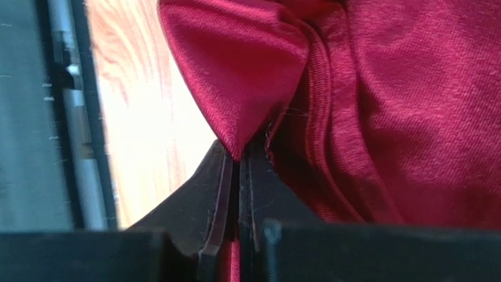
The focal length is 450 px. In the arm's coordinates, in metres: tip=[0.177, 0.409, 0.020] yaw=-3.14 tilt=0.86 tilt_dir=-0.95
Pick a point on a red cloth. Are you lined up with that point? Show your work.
Red cloth: pixel (447, 46)
Where the gripper would land if lowered straight down: (242, 146)
Gap right in the picture: about 0.062 m
Gap up in the picture: about 0.037 m
Picture right, in the arm's axes = (cos(yaw), sin(yaw)) = (cos(-3.14), sin(-3.14)) = (-1.000, -0.002)
Picture up, in the arm's axes = (-sin(yaw), cos(yaw)) = (0.002, -1.000)
Move = gap right * picture right + gap up * picture up = 0.062 * (-1.000, -0.002) + 0.037 * (0.002, -1.000) = (-0.062, -0.037) m
Target = tip + move = (0.177, 0.409) + (-0.062, -0.037) = (0.115, 0.372) m
Distance to move = sqrt((-0.062)^2 + (-0.037)^2) = 0.072 m
Lined up (within 0.02 m)? 0.072 >= 0.02, so no
